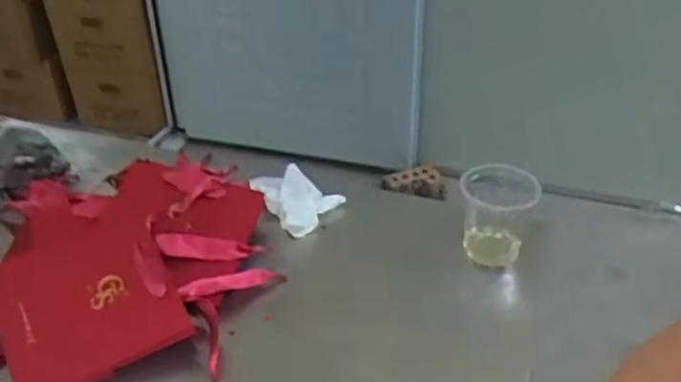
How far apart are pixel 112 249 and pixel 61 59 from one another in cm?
192.9

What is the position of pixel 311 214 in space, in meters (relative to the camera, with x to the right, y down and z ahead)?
(-0.030, 0.024, 0.707)

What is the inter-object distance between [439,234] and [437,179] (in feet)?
4.807

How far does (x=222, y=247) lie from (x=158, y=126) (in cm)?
193.3

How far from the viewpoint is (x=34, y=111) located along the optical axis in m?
2.601

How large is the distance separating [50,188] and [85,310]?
198 millimetres

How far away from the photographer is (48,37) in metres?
2.335

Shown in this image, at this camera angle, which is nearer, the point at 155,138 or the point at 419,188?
the point at 419,188

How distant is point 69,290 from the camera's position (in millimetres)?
583

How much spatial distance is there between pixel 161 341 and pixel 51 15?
2.014 metres

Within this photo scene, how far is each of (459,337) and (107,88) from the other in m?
1.975

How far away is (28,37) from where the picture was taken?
2.334m

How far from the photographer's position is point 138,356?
0.550 m

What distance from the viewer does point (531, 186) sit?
0.635 meters

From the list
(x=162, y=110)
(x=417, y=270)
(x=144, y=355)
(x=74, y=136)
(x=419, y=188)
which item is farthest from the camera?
(x=162, y=110)

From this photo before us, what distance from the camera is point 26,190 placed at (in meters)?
0.745

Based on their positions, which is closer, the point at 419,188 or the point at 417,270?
the point at 417,270

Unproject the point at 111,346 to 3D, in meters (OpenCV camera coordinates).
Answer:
(-0.183, 0.124, 0.552)

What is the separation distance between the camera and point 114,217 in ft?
2.163

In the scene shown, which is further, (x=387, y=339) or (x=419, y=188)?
(x=419, y=188)

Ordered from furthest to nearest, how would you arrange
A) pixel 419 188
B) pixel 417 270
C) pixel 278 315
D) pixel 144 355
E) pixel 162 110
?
pixel 162 110 → pixel 419 188 → pixel 417 270 → pixel 278 315 → pixel 144 355

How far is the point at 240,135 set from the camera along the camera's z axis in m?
2.460

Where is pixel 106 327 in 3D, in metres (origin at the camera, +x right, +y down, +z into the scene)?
(-0.191, 0.111, 0.566)
